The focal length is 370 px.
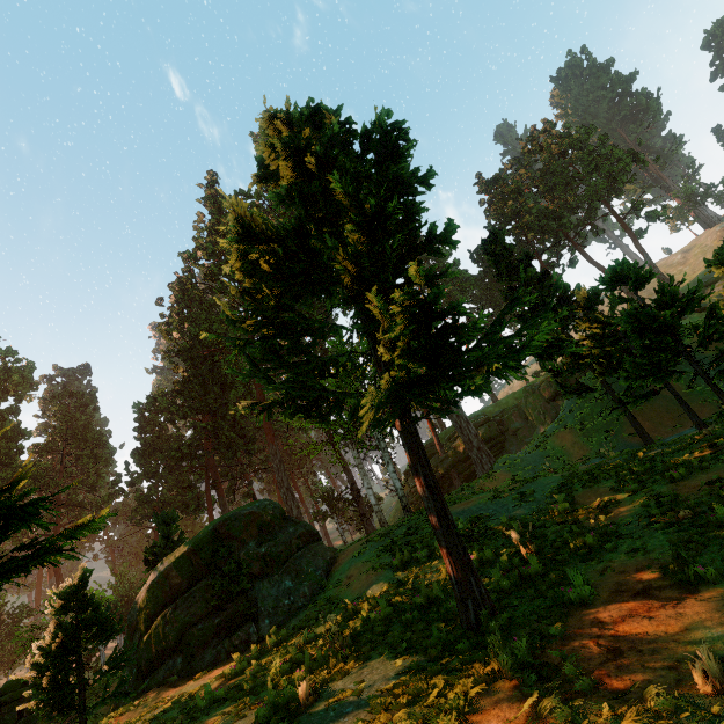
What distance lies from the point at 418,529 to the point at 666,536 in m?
8.66

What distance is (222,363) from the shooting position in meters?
38.2

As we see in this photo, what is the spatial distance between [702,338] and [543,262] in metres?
47.7

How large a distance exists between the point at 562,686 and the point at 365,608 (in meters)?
7.34

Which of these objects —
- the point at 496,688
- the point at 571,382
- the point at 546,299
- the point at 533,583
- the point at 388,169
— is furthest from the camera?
the point at 571,382

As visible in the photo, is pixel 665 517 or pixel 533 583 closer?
pixel 533 583

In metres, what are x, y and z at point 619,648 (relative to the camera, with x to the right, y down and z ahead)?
(3.10, 3.44, 4.47)

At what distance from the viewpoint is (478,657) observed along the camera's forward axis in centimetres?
515

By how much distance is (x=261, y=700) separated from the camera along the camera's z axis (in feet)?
25.6

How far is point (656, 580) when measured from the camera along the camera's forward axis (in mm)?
6182

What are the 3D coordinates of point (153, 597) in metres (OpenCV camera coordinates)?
(-7.97, 8.97, 14.32)

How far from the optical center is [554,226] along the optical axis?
47862 millimetres

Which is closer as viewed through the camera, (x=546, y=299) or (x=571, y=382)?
(x=546, y=299)

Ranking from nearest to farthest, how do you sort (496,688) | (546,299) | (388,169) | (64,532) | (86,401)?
(64,532) → (496,688) → (388,169) → (546,299) → (86,401)

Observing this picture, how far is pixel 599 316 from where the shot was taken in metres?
18.9

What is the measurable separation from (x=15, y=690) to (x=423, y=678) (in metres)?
11.7

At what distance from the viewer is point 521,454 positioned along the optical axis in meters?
28.2

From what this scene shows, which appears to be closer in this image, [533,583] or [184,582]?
[533,583]

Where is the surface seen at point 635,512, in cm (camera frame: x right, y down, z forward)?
(684, 376, 925)

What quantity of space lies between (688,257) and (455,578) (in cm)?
7854

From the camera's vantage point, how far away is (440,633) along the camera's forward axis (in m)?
6.66

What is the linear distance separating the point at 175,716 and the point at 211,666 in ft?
14.3

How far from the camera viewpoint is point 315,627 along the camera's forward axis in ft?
37.7
